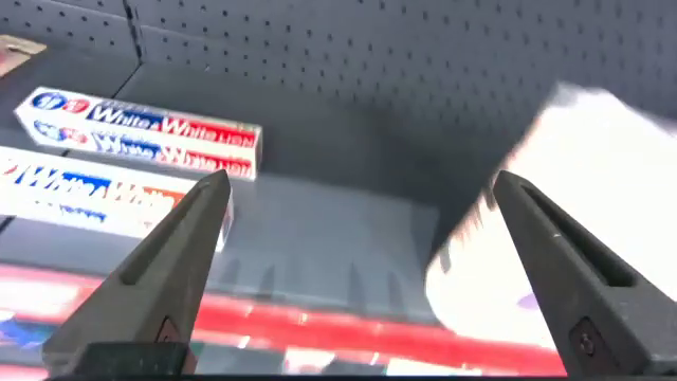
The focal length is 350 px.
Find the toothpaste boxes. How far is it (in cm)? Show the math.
Pixel: (148, 133)
Edges: (133, 158), (142, 105)
Span in pixels = √((142 - 133)² + (158 - 105)²) = 54 px
Real span ≈ 5.4 cm
Depth = focal length · real span / span in pixels = 350 · 5.4 / 54 = 35.0 cm
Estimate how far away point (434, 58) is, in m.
0.473
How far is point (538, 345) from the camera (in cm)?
30.7
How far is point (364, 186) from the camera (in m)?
0.391
